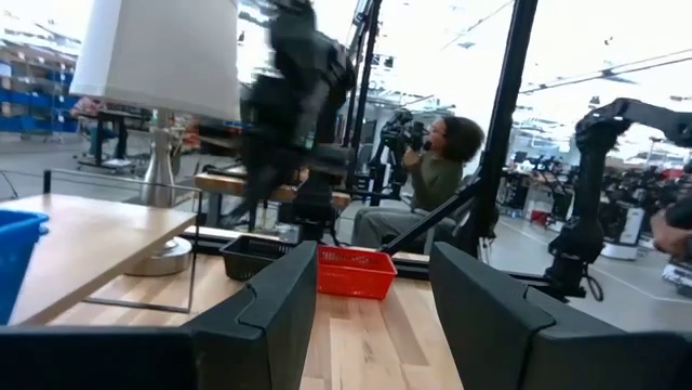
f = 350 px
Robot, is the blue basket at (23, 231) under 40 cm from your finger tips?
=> Yes.
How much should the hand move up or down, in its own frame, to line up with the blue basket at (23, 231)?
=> Down: 3.0 cm.
